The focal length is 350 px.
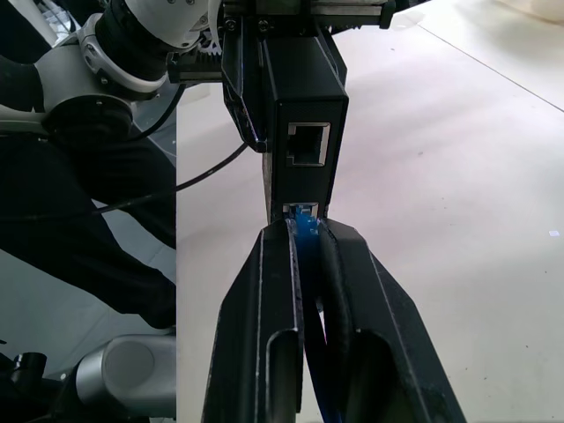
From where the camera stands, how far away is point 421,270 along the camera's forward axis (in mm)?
246

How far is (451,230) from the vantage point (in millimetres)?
261

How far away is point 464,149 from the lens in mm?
315

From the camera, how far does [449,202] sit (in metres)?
0.28

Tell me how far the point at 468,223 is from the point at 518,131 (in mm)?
122

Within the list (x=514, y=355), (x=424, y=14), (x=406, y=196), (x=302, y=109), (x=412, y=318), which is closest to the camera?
(x=412, y=318)

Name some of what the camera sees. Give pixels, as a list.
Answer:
- blue Ethernet cable (303,226)

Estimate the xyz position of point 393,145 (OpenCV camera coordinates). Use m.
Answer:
(0.114, -0.065, 0.342)

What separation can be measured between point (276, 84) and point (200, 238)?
0.767 ft

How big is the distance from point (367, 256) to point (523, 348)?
0.19 m

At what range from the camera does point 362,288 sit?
64mm

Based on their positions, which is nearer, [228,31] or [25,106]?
[228,31]

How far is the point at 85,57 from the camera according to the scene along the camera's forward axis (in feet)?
0.74

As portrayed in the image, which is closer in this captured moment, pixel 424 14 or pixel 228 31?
pixel 228 31

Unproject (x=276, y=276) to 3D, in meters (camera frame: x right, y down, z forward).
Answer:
(0.000, 0.012, 0.067)

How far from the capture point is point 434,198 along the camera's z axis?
0.936 feet

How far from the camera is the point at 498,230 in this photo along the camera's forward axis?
252 millimetres

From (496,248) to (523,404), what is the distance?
101mm
